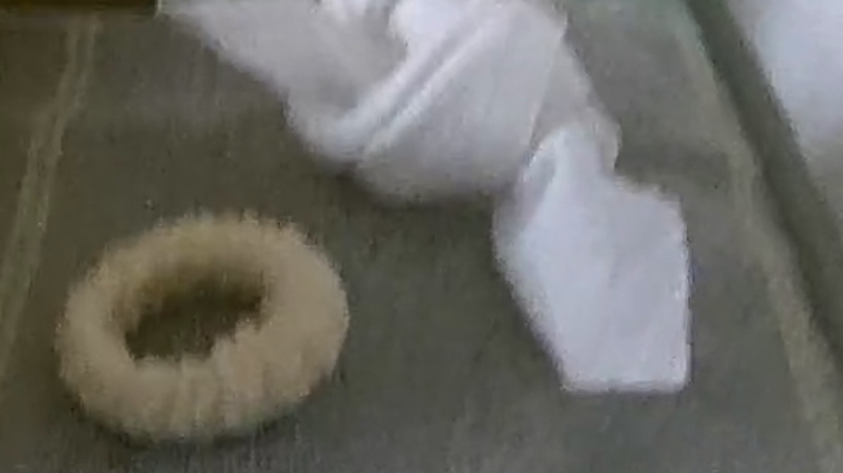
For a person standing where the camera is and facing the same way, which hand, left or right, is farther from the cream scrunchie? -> right
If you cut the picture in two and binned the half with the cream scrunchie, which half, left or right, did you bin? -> left
